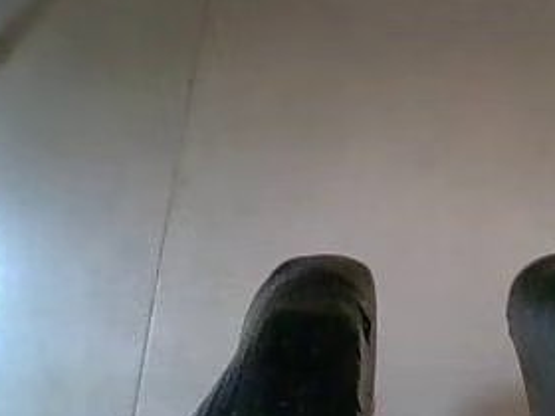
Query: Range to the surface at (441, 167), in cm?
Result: Maybe 66.6 centimeters.
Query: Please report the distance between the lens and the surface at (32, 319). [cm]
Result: Maybe 78.0 centimeters.
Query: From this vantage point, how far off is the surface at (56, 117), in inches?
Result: Close to 31.5 inches.
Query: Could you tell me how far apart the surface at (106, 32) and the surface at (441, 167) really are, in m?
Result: Looks like 0.352 meters.
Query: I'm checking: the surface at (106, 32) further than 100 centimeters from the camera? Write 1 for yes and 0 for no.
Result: 0
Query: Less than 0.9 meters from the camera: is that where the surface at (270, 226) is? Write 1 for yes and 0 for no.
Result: 1
